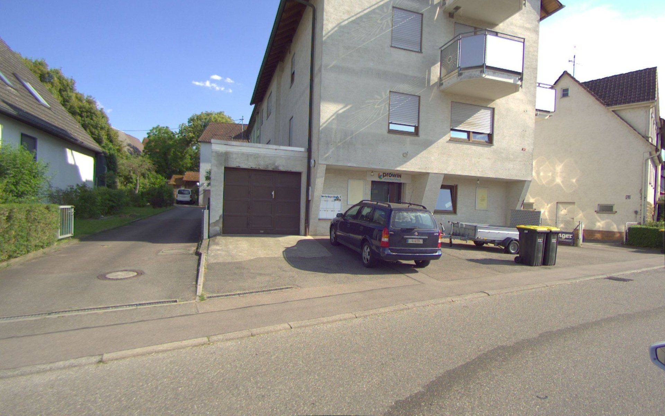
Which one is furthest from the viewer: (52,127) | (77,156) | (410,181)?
(77,156)

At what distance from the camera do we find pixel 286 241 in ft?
33.4

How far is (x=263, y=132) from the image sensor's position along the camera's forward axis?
22566mm

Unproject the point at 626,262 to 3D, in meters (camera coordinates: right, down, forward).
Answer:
(9.35, 1.60, 10.94)

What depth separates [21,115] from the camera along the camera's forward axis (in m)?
12.4

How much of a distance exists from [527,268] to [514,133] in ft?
21.8

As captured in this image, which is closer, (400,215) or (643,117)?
(400,215)

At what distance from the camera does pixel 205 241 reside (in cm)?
948

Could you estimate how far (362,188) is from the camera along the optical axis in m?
12.4

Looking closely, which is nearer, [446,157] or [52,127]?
[446,157]

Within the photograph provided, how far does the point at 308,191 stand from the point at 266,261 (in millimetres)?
4271

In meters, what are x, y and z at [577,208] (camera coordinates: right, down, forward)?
(15.28, -0.15, 21.45)

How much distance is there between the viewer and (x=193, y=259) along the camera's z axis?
754 cm

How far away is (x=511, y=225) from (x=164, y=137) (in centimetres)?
7511

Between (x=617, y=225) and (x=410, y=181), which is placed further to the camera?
(x=617, y=225)

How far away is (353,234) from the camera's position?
8.64 m

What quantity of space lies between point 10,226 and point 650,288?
13441mm

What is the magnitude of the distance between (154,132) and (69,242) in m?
71.2

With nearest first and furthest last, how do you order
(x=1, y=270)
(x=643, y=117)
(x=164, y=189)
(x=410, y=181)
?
(x=1, y=270)
(x=410, y=181)
(x=643, y=117)
(x=164, y=189)

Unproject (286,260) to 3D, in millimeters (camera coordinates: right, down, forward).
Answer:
(-1133, 1118, 7992)

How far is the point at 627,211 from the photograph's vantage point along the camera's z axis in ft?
65.0

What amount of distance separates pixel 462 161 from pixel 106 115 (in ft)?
123

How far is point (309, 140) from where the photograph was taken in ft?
38.5
